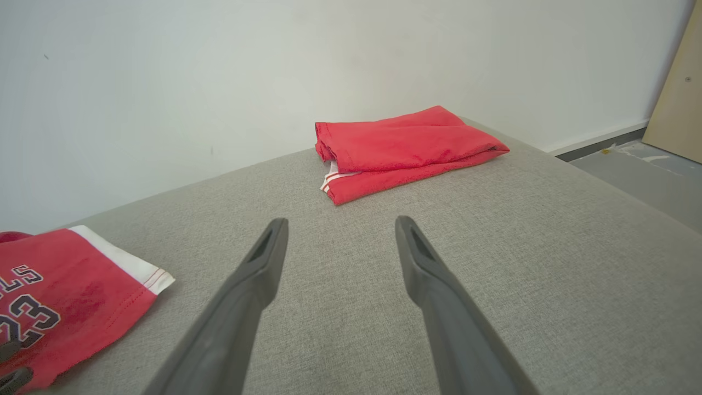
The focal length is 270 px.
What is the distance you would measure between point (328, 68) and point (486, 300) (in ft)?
1.779

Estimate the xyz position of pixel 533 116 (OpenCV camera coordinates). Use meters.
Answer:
(0.491, -0.278, 0.717)

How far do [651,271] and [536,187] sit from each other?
4.47 inches

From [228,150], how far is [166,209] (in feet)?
0.872

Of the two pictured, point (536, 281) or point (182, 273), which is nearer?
point (536, 281)

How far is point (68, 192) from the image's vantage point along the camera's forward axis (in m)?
0.554

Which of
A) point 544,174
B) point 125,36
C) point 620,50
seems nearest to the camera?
point 544,174

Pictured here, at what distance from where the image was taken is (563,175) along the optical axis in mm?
281

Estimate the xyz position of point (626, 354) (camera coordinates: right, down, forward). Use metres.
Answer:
(0.155, 0.077, 0.143)

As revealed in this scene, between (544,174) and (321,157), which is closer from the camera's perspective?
(544,174)

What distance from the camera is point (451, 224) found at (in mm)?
242

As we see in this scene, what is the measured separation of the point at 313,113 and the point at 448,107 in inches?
13.00

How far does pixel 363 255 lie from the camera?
0.230 m

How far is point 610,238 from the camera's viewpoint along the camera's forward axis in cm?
20.6

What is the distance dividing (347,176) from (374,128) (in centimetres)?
11.1

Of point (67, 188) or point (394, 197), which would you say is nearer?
point (394, 197)

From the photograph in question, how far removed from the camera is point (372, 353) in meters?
0.171

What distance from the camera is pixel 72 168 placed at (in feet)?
1.748

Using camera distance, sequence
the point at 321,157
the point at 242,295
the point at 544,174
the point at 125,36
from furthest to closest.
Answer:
the point at 125,36 > the point at 321,157 > the point at 544,174 > the point at 242,295

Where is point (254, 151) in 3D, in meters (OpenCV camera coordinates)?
(-0.223, -0.153, 0.606)

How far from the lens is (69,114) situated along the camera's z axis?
1.589 ft

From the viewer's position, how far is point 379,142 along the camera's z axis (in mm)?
332

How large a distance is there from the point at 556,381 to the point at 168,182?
718mm
